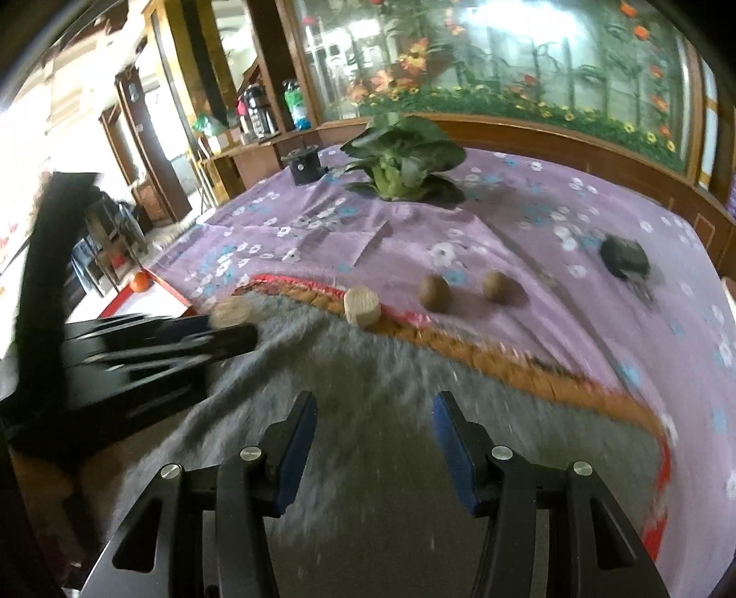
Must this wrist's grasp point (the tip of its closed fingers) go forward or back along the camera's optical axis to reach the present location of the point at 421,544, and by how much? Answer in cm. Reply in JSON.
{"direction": "back", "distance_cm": 2.0}

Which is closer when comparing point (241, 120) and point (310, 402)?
point (310, 402)

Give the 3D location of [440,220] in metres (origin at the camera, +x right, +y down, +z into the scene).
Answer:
(0.074, -0.114, 0.281)

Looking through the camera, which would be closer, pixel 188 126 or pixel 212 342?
pixel 212 342

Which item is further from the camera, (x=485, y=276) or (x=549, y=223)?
(x=549, y=223)

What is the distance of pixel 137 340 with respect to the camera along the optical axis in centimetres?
13.1

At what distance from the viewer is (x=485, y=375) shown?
0.526 feet

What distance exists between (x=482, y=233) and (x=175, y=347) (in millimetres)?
261

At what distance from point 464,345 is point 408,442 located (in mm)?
70

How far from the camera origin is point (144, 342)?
0.135m

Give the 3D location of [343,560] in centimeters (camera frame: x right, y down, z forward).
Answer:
(-1.4, 11.9, 10.9)

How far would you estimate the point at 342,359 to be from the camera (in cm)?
18.9

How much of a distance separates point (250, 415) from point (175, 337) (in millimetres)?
73

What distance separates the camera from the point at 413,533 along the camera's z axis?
0.375 ft

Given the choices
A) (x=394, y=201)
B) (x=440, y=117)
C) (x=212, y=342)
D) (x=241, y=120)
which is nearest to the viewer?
(x=212, y=342)

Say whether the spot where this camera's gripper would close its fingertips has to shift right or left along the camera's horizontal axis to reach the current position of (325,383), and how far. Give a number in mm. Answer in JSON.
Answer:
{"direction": "left", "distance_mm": 31}

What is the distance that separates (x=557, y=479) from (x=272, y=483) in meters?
0.083

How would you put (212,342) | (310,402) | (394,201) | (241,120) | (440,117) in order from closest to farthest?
1. (310,402)
2. (212,342)
3. (394,201)
4. (440,117)
5. (241,120)

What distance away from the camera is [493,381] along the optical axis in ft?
0.514

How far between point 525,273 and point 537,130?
1012 mm

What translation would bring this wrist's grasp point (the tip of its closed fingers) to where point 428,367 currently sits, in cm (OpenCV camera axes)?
(3.5, -1.2, 4.3)

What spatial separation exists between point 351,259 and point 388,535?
23.1cm

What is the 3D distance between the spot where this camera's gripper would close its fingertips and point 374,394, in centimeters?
4.0

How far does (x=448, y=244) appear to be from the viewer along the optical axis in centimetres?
23.9

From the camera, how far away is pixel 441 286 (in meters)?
0.195

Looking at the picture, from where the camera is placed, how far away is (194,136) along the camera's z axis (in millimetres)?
1387

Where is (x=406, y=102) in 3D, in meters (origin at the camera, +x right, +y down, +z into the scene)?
(0.155, -0.991, 0.957)
